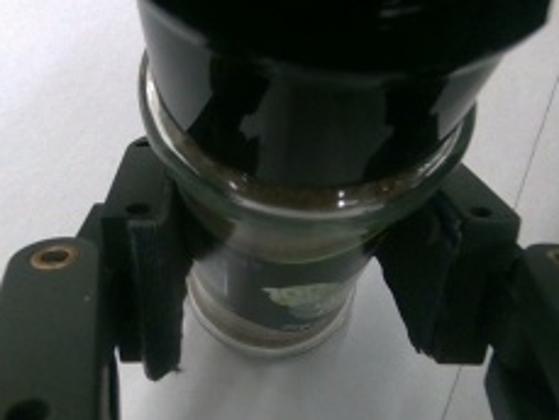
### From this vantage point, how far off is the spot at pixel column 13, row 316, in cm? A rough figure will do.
5 cm.

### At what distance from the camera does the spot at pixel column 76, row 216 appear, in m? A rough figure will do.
0.14 m.

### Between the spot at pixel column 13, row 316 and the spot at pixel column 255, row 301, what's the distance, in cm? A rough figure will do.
4 cm.

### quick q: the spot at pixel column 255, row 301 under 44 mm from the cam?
No.

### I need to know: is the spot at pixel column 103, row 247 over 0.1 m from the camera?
No.

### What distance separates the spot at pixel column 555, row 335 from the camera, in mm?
55 mm.

